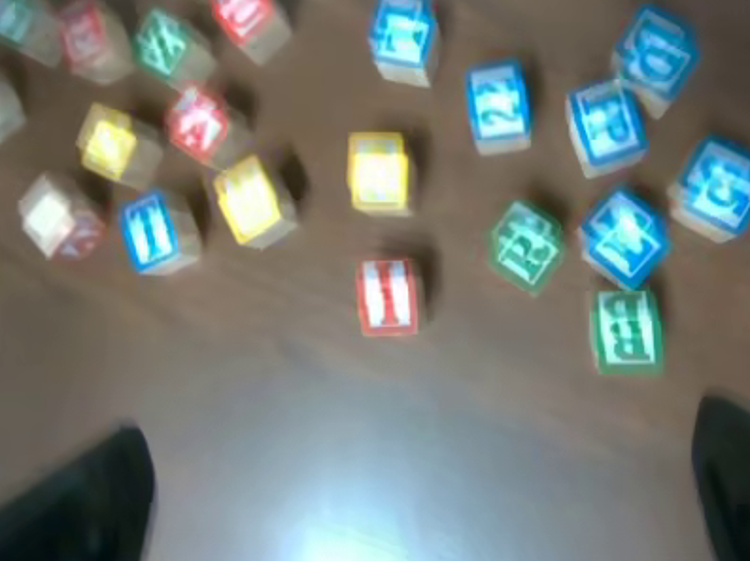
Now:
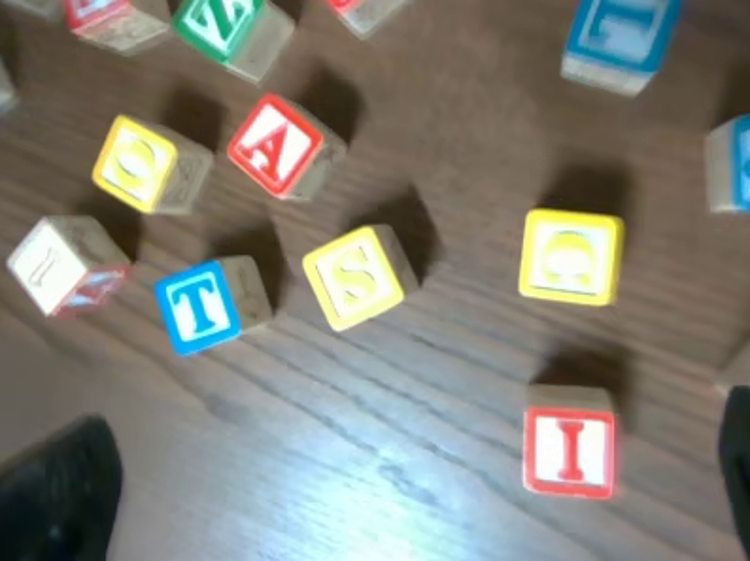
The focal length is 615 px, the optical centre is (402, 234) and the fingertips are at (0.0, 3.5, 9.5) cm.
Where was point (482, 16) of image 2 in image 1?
[333, 46]
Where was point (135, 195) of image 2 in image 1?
[109, 170]
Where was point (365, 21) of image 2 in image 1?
[260, 55]
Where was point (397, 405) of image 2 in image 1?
[288, 307]
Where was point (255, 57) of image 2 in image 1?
[189, 80]
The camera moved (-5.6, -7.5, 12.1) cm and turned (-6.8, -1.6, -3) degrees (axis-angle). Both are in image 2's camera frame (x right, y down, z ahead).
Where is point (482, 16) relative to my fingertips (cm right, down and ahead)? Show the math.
In image 1: (333, 46)
Lens distortion: small
Corrected for the turn = (333, 46) rotated by (6.8, 1.6, 3) degrees = (360, -40)
Shift in x = 360 - 482 = -122 px
Pixels from centre = 360 - 402 = -42 px
Depth = (focal length * move right - pixels from centre * move ahead) / shift = (615 * (-5.6) - (-42) * 12.1) / (-122) = (-3444 - (-508.2)) / (-122) = -2935.8 / (-122) = 24.1 cm
Right of the camera = (x - centre x) * depth / focal length = (482 - 402) * 24.1 / 615 = 3.1 cm
Down from the camera = (y - centre y) * depth / focal length = (16 - 234) * 24.1 / 615 = -8.5 cm
From the fingertips = (right, down, depth) - fingertips = (3.1, -8.5, 24.1) - (0.0, 3.5, 9.5) = (3.1, -12.0, 14.6) cm
Would the fingertips close on that exact spot? no
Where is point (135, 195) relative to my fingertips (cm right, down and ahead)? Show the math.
In image 1: (109, 170)
Lens distortion: small
Corrected for the turn = (109, 170) rotated by (6.8, 1.6, 3) degrees = (130, 81)
Shift in y = 81 - 195 = -114 px
Pixels from centre = 81 - 234 = -153 px
Depth = (focal length * move down - pixels from centre * move ahead) / shift = (615 * (-7.5) - (-153) * 12.1) / (-114) = (-4612.5 - (-1851.3)) / (-114) = -2761.2 / (-114) = 24.2 cm
Right of the camera = (x - centre x) * depth / focal length = (135 - 402) * 24.2 / 615 = -10.5 cm
Down from the camera = (y - centre y) * depth / focal length = (195 - 234) * 24.2 / 615 = -1.5 cm
From the fingertips = (right, down, depth) - fingertips = (-10.5, -1.5, 24.2) - (0.0, 3.5, 9.5) = (-10.5, -5.0, 14.7) cm
Would the fingertips close on that exact spot? no
